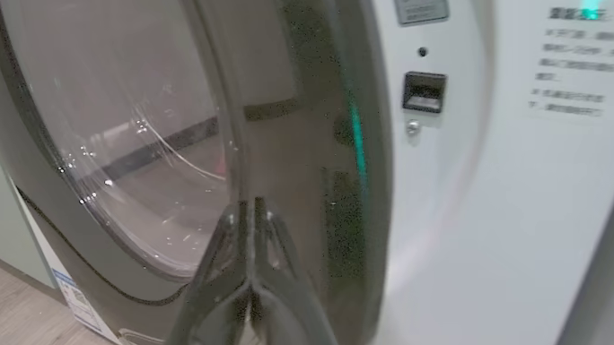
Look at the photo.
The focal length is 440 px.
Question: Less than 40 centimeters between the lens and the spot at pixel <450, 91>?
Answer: Yes

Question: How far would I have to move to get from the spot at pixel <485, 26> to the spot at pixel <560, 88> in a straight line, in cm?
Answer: Roughly 4.2 centimeters

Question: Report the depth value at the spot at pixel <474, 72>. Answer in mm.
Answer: Roughly 228 millimeters

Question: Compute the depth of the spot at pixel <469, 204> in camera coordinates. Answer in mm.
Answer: Roughly 254 millimeters

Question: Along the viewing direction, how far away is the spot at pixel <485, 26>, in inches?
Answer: Roughly 8.2 inches

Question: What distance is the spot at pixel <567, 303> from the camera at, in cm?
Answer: Roughly 25.9 centimeters

